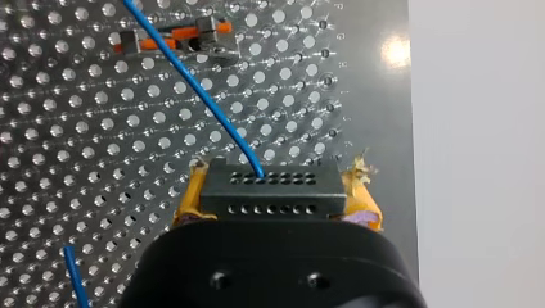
Verify: the connector near <269, 184> has smaller depth from the camera than the surface at <301, 162>. Reply YES or NO. -> YES.
How far back from the lens is the surface at <494, 146>? -> 12.0 inches.
Measure the surface at <111, 17> to the connector near <269, 184>, straight line. -> 8.9 inches.
The surface at <347, 258> — depth? -> 3.0 inches.
how much further is the surface at <507, 170> than the surface at <216, 189> from the cam -> 7.6 inches.
How far from the surface at <216, 189> is the surface at <347, 258>? -> 2.0 inches.
